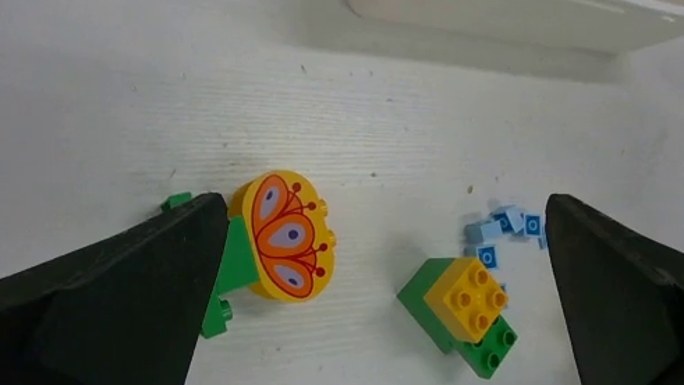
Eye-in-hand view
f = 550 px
Query: If this photo were rotated a quarter turn anticlockwise, which part would the yellow brick at [464, 297] end up in, top or bottom?
Result: top
Query: With y measured upward from the image's bottom edge, is the y of the yellow brick at [464, 297] greater than the y of the green brick at [484, 355]?
Result: yes
